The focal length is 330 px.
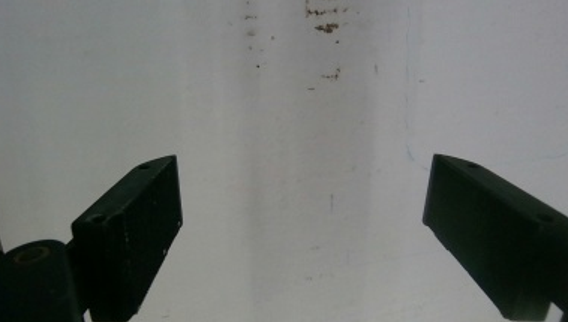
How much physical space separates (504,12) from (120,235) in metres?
0.303

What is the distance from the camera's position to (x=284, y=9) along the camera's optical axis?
22.0cm

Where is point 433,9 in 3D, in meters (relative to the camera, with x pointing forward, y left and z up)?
(0.240, -0.110, 0.112)

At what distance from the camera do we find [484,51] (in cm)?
25.6

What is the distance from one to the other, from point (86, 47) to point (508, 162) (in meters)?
0.336

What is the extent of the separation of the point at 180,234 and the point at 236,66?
128 mm

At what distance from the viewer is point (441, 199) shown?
9.7cm

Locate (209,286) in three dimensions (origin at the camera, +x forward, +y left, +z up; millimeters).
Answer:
(254, 59, -98)

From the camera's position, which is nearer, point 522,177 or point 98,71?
point 98,71

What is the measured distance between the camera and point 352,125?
0.812 ft

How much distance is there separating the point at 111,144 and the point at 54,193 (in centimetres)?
5.2

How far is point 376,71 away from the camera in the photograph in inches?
9.52

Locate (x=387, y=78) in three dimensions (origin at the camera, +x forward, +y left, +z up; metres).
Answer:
(0.245, -0.077, 0.062)

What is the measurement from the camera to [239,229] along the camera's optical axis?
0.248m

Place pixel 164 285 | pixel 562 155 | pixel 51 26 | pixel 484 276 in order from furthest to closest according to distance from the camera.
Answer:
pixel 562 155
pixel 164 285
pixel 51 26
pixel 484 276

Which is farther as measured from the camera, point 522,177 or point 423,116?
point 522,177

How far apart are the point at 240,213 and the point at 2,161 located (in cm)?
16.2

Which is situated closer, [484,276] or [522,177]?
[484,276]

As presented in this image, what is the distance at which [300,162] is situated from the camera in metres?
0.246

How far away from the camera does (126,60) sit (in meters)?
0.208

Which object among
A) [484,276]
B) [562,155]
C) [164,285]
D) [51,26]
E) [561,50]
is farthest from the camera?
[562,155]

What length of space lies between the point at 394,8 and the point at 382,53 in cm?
3.2

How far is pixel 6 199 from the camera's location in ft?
0.695
